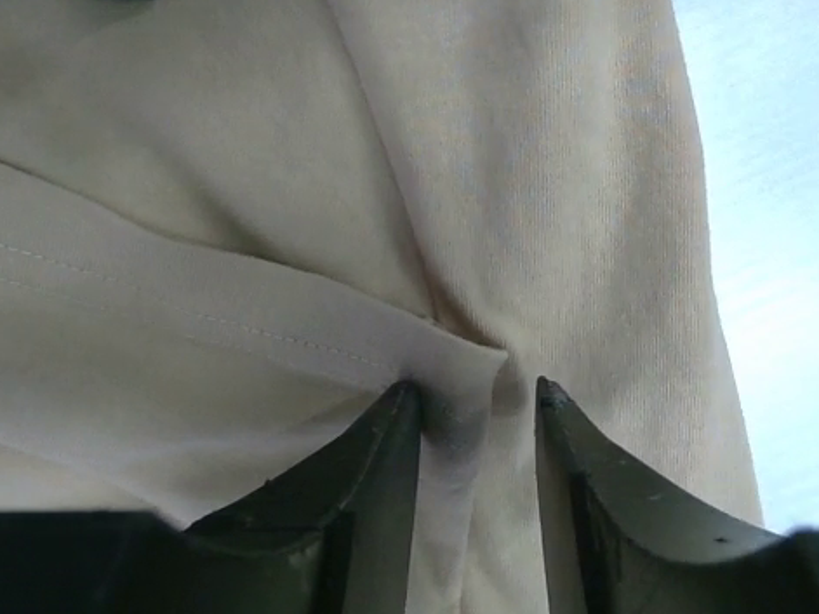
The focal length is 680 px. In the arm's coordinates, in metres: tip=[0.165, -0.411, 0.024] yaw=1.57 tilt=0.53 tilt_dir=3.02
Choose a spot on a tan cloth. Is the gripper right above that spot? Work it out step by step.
Tan cloth: at (386, 146)
Spot straight below the gripper: (475, 399)
Gap right in the image ≈ -0.017 m
Gap up in the image ≈ 0.055 m
Image right, in the arm's axes = (cos(yaw), sin(yaw)) = (cos(1.57), sin(1.57)) = (0.001, 1.000)
Image up, in the arm's axes = (-sin(yaw), cos(yaw)) = (-1.000, 0.001)
Move = gap right × image right + gap up × image up = -0.017 × (0.001, 1.000) + 0.055 × (-1.000, 0.001) = (-0.055, -0.017) m
Target = tip + move = (0.165, -0.411) + (-0.055, -0.017) = (0.110, -0.428) m
Length of the move = √((-0.055)² + (-0.017)²) = 0.058 m
Lined up (within 0.02 m)? 0.058 ≥ 0.02, so no
